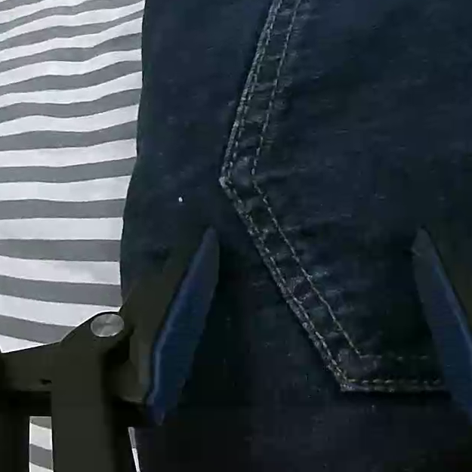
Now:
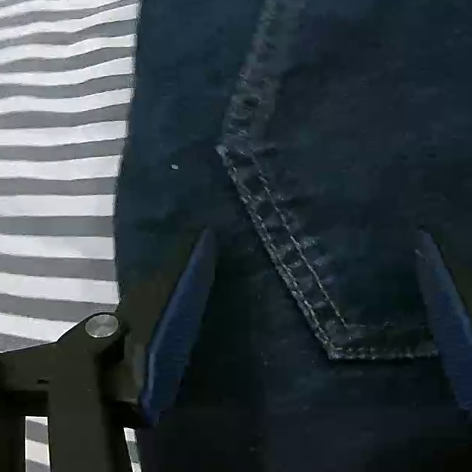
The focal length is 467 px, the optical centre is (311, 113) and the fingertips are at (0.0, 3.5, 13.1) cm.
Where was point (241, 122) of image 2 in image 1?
[243, 148]
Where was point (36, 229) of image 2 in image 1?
[50, 253]
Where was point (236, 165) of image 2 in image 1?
[241, 195]
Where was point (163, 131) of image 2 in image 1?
[169, 145]
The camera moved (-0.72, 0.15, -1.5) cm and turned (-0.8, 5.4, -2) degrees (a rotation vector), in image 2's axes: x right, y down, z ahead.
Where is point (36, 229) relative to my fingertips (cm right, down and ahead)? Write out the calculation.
In image 1: (50, 253)
Lens distortion: noticeable, but triangulation still works here
Corrected for the turn = (50, 253) rotated by (0.8, -5.4, 2) degrees = (-15, 244)
Parallax in x = -15 − 36 = -51 px
Pixels from centre = -15 − 311 = -326 px
Depth = (focal length × move right − pixels from centre × move ahead) ÷ parallax = (467 × (-0.72) − (-326) × (-1.5)) ÷ (-51) = (-336.24 − 489) ÷ (-51) = -825.24 ÷ (-51) = 16.2 cm
Right of the camera ≈ -11.2 cm
Down from the camera ≈ 4.8 cm
From the fingertips = (right, down, depth) − fingertips = (-11.2, 4.8, 16.2) − (0.0, 3.5, 13.1) = (-11.2, 1.3, 3.1) cm
Would the fingertips close on that exact spot? no
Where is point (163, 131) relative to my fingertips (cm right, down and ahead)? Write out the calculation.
In image 1: (169, 145)
Lens distortion: small
Corrected for the turn = (169, 145) rotated by (0.8, -5.4, 2) degrees = (119, 134)
Parallax in x = 119 − 163 = -44 px
Pixels from centre = 119 − 311 = -192 px
Depth = (focal length × move right − pixels from centre × move ahead) ÷ parallax = (467 × (-0.72) − (-192) × (-1.5)) ÷ (-44) = (-336.24 − 288) ÷ (-44) = -624.24 ÷ (-44) = 14.2 cm
Right of the camera ≈ -4.7 cm
Down from the camera ≈ 0.6 cm
From the fingertips = (right, down, depth) − fingertips = (-4.7, 0.6, 14.2) − (0.0, 3.5, 13.1) = (-4.7, -2.9, 1.1) cm
Would the fingertips close on that exact spot? no
